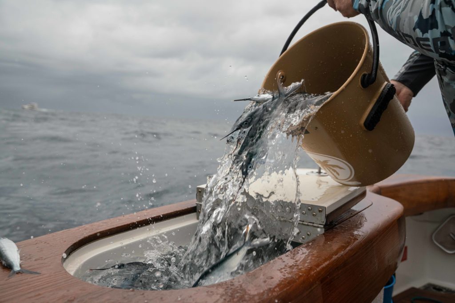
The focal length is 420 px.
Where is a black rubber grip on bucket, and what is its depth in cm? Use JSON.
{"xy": [379, 107], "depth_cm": 108.6}
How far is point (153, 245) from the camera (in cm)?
124.5
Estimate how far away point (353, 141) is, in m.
1.112
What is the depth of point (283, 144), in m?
1.135
